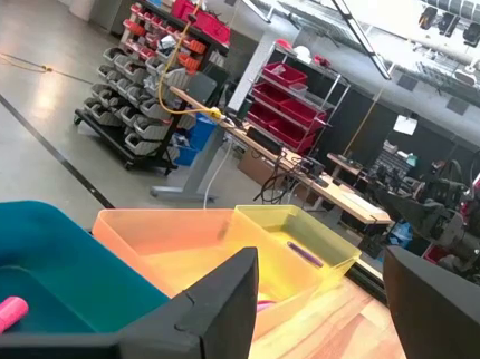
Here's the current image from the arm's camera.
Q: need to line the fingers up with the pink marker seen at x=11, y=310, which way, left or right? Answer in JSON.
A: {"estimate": "left"}
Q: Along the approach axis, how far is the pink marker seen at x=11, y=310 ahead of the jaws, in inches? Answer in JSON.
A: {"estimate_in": 5}
